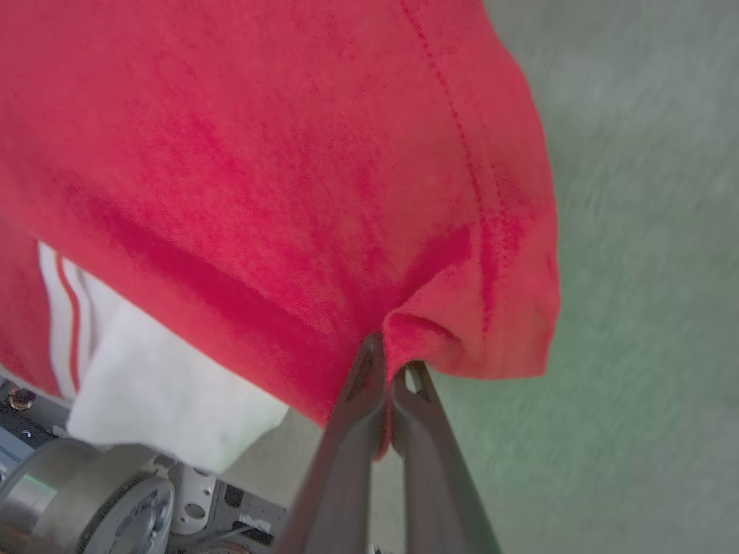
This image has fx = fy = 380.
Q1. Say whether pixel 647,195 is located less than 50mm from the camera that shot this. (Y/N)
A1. N

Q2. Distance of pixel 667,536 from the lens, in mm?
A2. 122mm

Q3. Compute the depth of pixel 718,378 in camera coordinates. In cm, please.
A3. 10cm

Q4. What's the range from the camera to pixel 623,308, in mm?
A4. 102mm

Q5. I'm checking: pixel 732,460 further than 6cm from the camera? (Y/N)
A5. Y

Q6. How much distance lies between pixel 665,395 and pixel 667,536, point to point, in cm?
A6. 6cm

